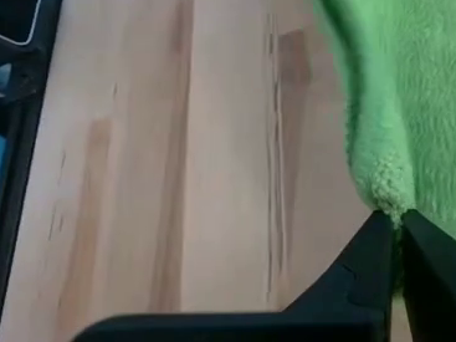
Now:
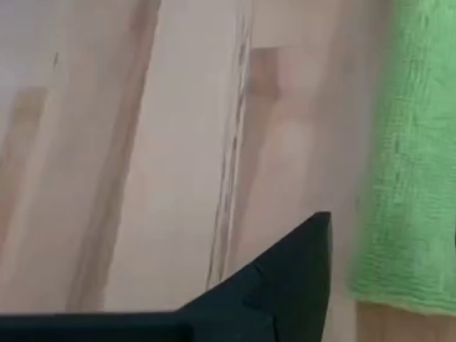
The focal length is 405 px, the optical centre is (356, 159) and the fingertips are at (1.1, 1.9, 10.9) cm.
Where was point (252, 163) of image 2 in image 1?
[294, 147]
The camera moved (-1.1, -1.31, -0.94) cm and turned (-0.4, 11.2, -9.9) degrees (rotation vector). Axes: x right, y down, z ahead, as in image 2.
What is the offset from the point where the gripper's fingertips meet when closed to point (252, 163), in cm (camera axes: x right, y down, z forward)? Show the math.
Match in image 1: (294, 147)
Lens distortion: small
Corrected for the turn = (294, 147) rotated by (0.4, -11.2, 9.9) degrees = (213, 125)
Disparity in x = 213 - 252 = -39 px
Pixels from centre = 213 - 356 = -143 px
Depth = (focal length · move right - pixels from centre · move ahead) / disparity = (405 · (-1.1) - (-143) · (-0.94)) / (-39) = (-445.5 - 134.42) / (-39) = -579.92 / (-39) = 14.9 cm
Right of the camera = (x - centre x) · depth / focal length = (252 - 356) · 14.9 / 405 = -3.8 cm
Down from the camera = (y - centre y) · depth / focal length = (163 - 159) · 14.9 / 405 = 0.1 cm
From the fingertips = (right, down, depth) - fingertips = (-3.8, 0.1, 14.9) - (1.1, 1.9, 10.9) = (-4.9, -1.8, 4.0) cm
Between the fingers? no
